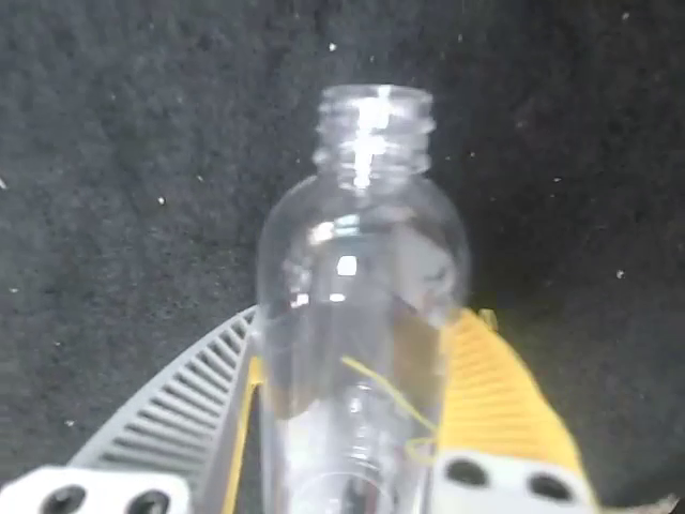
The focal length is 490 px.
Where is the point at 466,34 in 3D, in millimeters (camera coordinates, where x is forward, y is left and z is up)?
(100, -28, 44)

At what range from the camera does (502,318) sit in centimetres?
13.0

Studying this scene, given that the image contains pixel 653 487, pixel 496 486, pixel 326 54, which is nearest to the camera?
pixel 496 486

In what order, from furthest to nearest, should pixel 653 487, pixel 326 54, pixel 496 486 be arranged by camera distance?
pixel 653 487
pixel 326 54
pixel 496 486

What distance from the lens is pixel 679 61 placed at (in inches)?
4.01

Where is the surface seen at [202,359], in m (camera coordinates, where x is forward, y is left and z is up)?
(0.105, 0.028, -0.023)

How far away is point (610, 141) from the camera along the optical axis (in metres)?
0.11

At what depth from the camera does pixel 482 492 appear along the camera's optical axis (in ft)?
0.24

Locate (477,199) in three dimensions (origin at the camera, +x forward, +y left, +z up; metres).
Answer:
(0.116, -0.035, 0.012)

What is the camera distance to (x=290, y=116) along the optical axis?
0.11 m

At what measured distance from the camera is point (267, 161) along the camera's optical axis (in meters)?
0.11

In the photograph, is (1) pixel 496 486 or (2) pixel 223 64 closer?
(1) pixel 496 486

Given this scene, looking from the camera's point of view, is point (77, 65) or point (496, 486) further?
point (77, 65)

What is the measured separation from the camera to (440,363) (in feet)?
0.35

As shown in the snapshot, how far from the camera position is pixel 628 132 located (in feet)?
0.36

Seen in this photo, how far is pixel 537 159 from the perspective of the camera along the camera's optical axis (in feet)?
0.37

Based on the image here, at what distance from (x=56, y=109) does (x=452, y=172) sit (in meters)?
0.09

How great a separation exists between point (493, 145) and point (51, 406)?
0.14 metres

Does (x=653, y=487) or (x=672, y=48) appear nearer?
(x=672, y=48)

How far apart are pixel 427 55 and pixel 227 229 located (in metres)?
0.06

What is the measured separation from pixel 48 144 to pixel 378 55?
0.250 ft

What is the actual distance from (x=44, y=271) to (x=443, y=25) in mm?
112
